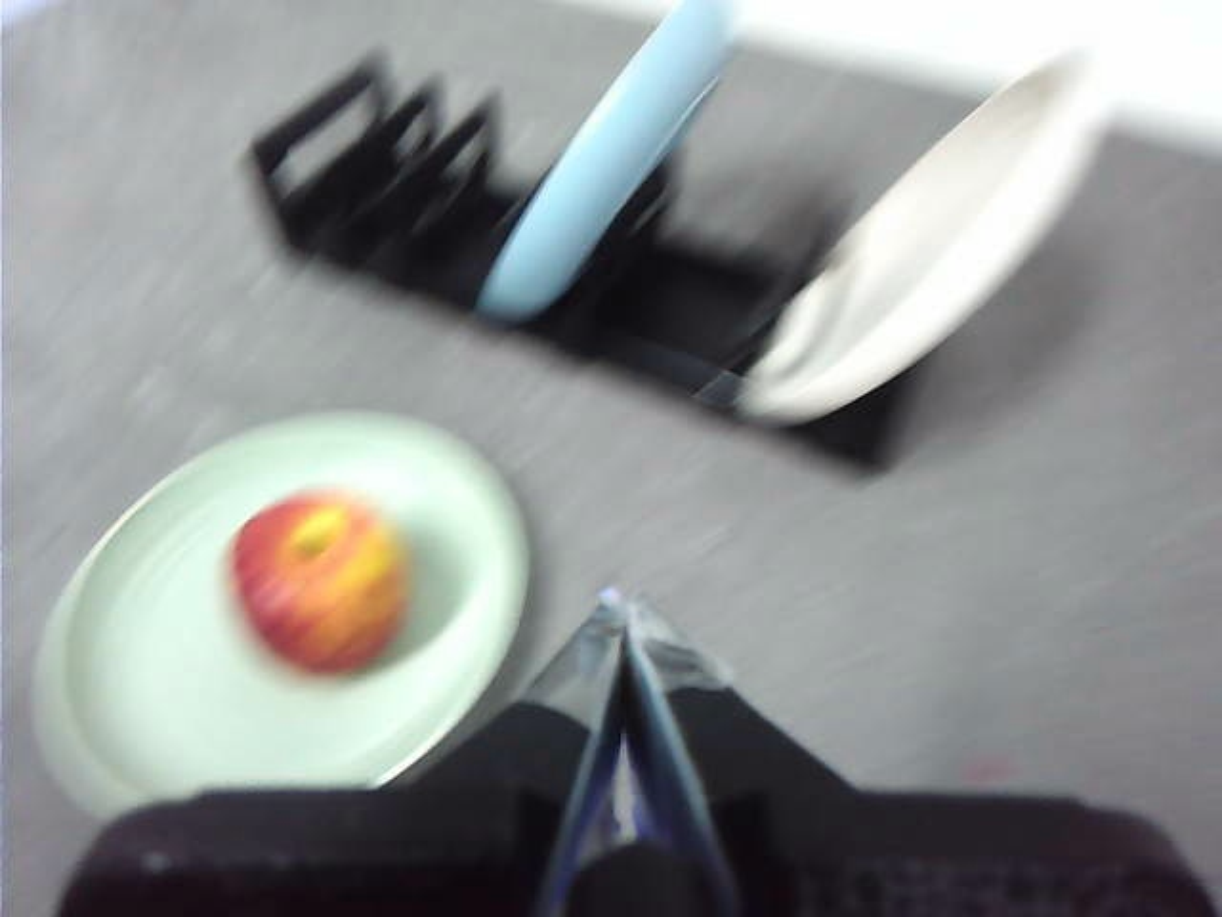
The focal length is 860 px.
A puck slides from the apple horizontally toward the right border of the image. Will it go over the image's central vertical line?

Yes

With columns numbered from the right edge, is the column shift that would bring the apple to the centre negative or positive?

Negative

